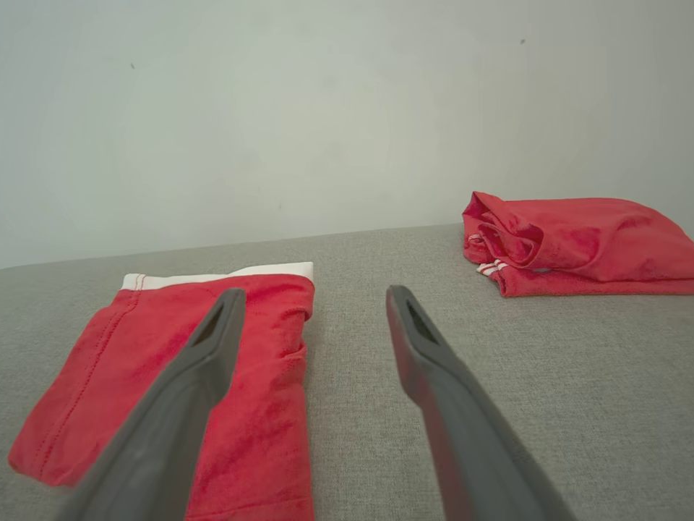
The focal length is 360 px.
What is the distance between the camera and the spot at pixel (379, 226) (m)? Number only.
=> 0.622
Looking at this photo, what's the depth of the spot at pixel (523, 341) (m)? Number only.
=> 0.258
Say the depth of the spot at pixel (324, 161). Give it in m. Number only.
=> 0.571
